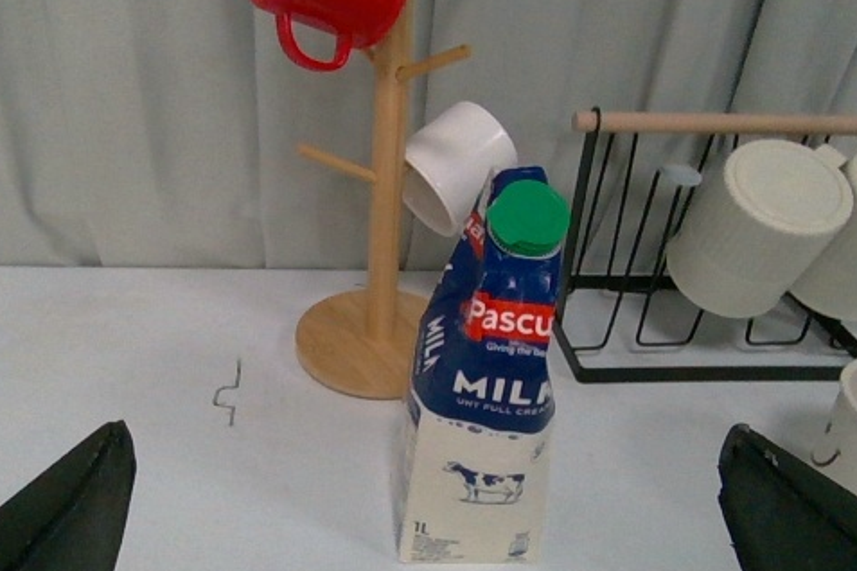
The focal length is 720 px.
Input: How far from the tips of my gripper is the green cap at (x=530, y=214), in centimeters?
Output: 20.0
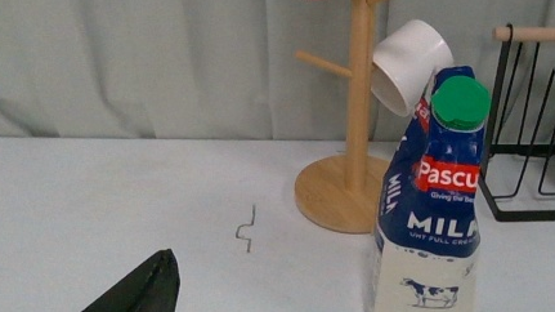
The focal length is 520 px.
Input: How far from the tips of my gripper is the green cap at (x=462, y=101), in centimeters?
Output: 20.1
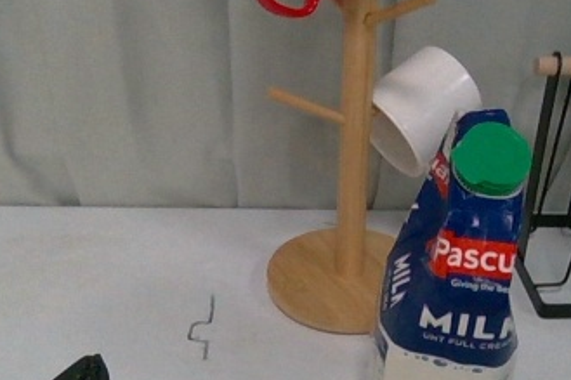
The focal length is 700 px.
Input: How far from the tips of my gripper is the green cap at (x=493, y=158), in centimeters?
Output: 20.0
